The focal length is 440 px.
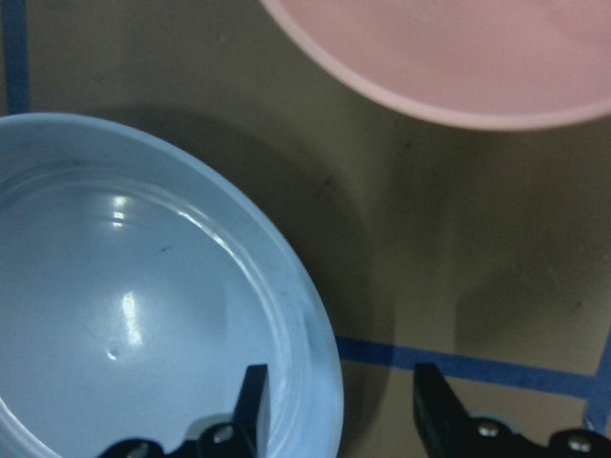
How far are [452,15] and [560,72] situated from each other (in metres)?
0.040

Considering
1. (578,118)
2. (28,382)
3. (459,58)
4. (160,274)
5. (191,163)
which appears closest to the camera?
(578,118)

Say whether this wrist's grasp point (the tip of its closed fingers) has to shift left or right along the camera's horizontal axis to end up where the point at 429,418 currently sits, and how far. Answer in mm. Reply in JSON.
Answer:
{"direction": "right", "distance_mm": 25}

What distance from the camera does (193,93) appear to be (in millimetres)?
162

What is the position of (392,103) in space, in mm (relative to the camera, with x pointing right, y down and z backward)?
(19, -28, -100)

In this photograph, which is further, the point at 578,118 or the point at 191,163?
the point at 191,163

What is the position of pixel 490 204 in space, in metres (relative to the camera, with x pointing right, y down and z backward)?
(0.064, -0.008, -0.157)

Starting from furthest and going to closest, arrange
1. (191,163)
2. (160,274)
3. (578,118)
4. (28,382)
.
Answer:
(28,382) > (160,274) > (191,163) > (578,118)

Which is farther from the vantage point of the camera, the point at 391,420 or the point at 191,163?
the point at 391,420

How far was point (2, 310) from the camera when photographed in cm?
19.0

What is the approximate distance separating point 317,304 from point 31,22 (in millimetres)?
150

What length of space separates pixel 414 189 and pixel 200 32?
0.095m

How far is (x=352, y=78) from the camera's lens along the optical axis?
0.330ft

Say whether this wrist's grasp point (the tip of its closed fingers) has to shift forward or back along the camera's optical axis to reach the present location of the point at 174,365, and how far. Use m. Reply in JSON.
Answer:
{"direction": "forward", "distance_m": 0.026}

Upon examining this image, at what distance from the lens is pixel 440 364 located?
174mm

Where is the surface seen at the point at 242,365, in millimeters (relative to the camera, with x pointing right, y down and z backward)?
(-28, 57, -181)

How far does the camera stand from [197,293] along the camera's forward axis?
176mm

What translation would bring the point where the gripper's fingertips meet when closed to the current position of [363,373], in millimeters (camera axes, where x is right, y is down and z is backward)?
(10, 0, -19)

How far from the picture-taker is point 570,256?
0.516 feet

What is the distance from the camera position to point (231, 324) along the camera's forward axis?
0.580ft

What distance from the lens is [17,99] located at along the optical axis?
172mm

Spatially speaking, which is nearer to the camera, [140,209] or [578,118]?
[578,118]

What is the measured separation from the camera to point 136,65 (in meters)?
0.163

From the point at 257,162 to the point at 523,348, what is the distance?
123 millimetres

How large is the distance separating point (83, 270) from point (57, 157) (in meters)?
0.047

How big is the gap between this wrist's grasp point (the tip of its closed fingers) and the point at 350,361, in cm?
2.0

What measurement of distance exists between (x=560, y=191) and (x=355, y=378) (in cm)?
10.4
